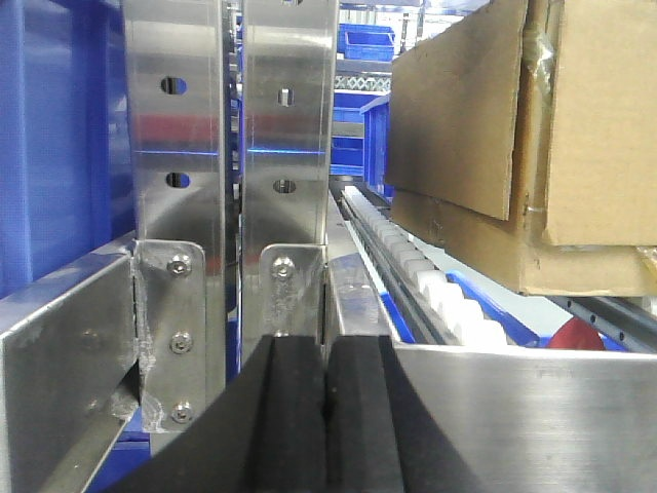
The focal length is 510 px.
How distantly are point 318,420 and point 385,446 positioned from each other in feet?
0.05

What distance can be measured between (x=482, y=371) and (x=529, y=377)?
1.9 cm

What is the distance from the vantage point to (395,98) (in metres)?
0.62

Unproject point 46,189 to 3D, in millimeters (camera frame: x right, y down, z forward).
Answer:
(-145, -18, 274)

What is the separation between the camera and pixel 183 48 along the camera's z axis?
24.2 centimetres

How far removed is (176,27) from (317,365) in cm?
19.6

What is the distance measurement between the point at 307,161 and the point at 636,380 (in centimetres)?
17.7

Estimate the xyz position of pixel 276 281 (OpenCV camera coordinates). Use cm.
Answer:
(-2.4, 3.5, 30.2)

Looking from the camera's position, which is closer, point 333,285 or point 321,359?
point 321,359

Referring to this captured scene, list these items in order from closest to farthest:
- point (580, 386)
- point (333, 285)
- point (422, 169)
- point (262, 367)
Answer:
1. point (262, 367)
2. point (580, 386)
3. point (333, 285)
4. point (422, 169)

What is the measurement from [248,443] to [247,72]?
0.706 ft

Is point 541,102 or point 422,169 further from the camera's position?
point 422,169

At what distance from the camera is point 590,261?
0.32 metres

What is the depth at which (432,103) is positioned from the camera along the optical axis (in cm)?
47.8

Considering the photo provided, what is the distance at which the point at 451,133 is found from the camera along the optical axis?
421mm

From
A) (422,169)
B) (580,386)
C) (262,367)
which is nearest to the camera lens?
(262,367)

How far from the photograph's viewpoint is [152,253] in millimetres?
267

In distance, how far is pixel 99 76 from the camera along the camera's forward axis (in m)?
0.32

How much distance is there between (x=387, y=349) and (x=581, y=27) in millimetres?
262

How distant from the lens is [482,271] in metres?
0.37

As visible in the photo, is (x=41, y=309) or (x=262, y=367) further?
(x=41, y=309)

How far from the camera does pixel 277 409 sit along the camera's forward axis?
8.7 cm

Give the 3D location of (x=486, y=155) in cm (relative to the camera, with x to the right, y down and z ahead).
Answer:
(11.8, -4.7, 35.3)
